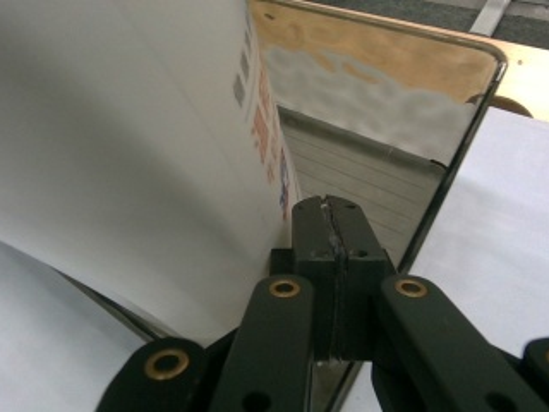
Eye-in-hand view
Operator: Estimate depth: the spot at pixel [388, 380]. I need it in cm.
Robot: 7.0 cm
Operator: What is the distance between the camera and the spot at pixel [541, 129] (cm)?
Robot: 20.5 cm
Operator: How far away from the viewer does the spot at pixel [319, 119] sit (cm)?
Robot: 23.3 cm
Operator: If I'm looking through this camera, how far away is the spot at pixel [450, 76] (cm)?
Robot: 16.2 cm
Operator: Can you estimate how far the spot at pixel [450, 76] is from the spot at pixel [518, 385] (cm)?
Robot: 14.7 cm
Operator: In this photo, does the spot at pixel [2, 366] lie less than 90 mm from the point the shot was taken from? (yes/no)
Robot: no
